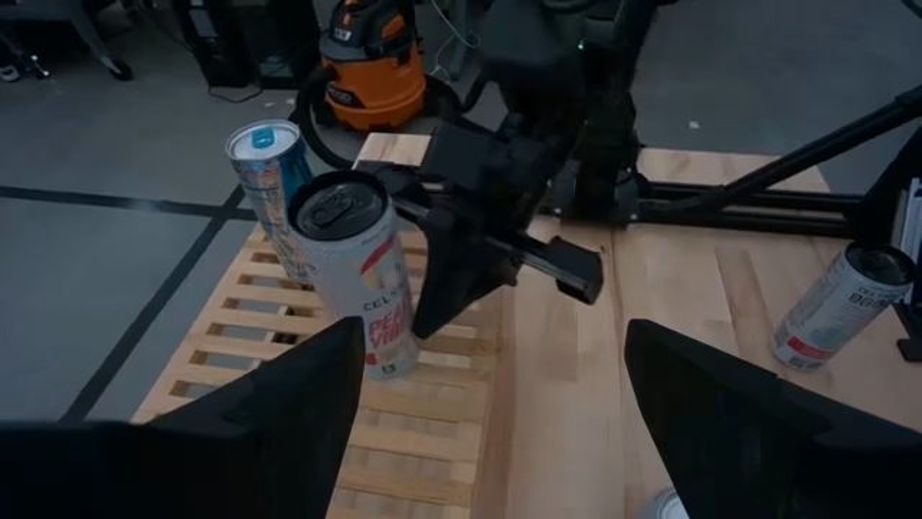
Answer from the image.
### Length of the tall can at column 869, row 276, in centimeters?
About 15.8 centimeters.

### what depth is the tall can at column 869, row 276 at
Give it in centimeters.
About 41.2 centimeters.

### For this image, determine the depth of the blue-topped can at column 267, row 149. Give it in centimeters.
About 32.2 centimeters.

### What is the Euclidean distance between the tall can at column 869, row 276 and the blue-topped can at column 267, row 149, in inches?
About 20.3 inches.

